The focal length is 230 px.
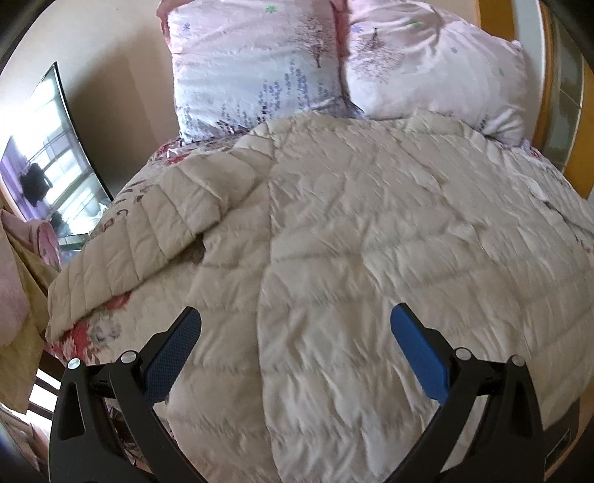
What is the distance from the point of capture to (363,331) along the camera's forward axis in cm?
13.5

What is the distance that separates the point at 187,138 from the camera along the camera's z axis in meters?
0.46

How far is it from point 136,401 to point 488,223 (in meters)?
0.28

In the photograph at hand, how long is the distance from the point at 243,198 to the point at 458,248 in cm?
23.1

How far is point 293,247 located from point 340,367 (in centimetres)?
10.6

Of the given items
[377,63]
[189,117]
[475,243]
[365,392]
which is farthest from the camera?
[189,117]

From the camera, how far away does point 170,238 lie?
22.2 cm

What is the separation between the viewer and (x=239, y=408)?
11.5 centimetres

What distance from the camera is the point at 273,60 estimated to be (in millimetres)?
342

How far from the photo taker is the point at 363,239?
0.19m

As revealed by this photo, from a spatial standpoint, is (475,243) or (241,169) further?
(241,169)

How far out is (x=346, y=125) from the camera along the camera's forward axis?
1.200 ft

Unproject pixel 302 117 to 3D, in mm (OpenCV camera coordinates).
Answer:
(11, -218, 363)

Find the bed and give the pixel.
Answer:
[89,334]

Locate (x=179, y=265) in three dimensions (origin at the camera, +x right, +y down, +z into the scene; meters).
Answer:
(-0.127, 0.027, 0.226)

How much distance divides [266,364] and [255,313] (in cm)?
3.9

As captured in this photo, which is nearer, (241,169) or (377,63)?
(241,169)

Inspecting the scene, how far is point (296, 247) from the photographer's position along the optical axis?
19.3 cm
